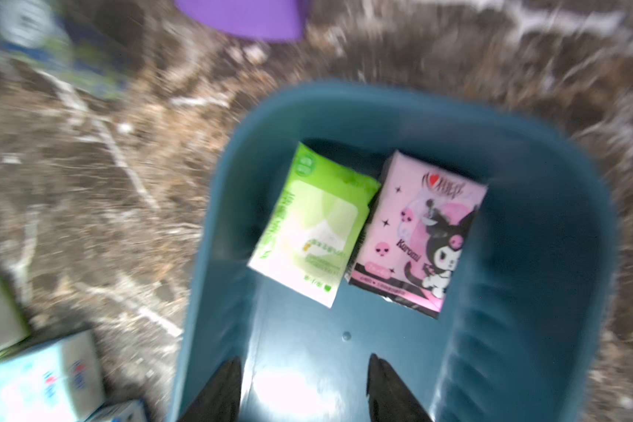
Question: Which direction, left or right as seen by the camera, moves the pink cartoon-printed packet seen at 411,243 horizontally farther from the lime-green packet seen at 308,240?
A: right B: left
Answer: A: right

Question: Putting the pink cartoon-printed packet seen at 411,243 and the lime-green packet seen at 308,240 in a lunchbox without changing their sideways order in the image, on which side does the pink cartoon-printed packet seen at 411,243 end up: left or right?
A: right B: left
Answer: A: right

